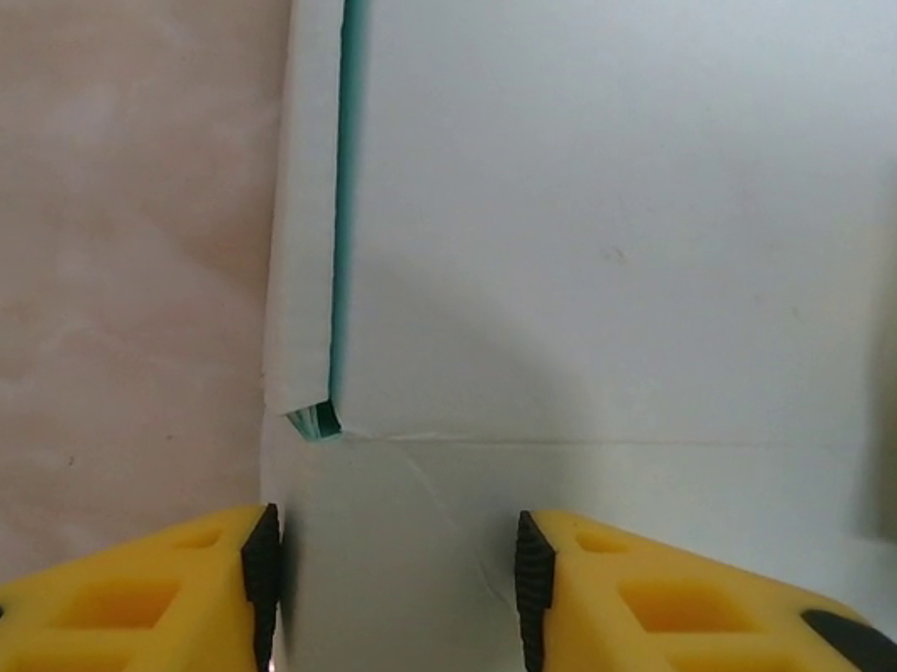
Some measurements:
How far in front of the tool tip does the paper box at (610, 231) sit along the gripper's axis, ignoring sideways offset in mm? 38 millimeters
alignment move for the paper box in mm? right 36 millimeters / up 33 millimeters
